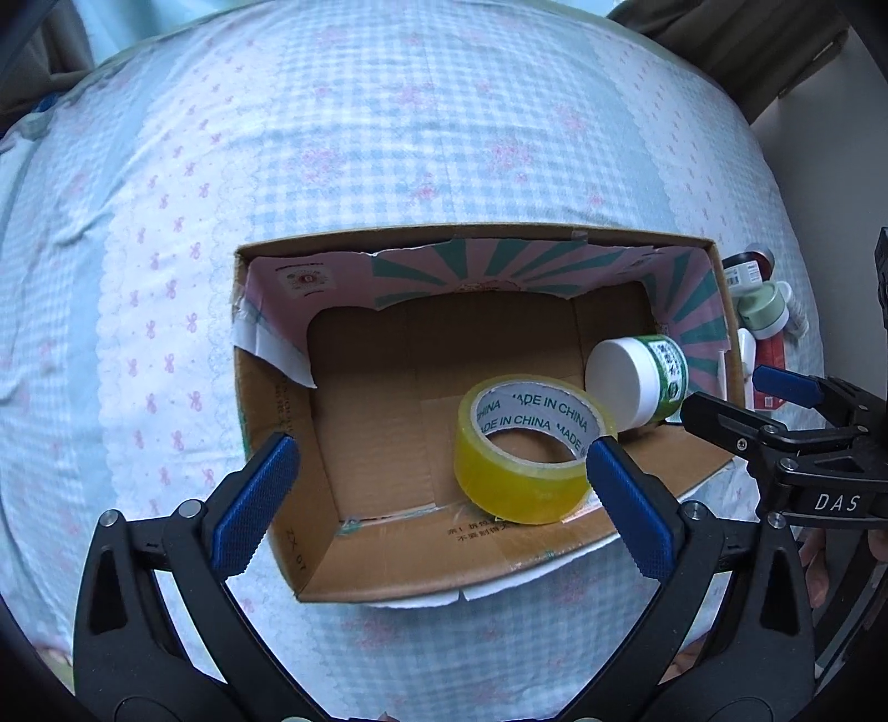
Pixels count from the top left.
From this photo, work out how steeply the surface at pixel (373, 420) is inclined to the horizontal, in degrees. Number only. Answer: 2
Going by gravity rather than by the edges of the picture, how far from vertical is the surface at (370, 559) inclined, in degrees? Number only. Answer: 4
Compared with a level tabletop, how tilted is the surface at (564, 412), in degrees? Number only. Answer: 63
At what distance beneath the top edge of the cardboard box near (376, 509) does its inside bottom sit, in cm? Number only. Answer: 9
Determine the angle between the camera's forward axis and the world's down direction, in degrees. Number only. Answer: 10
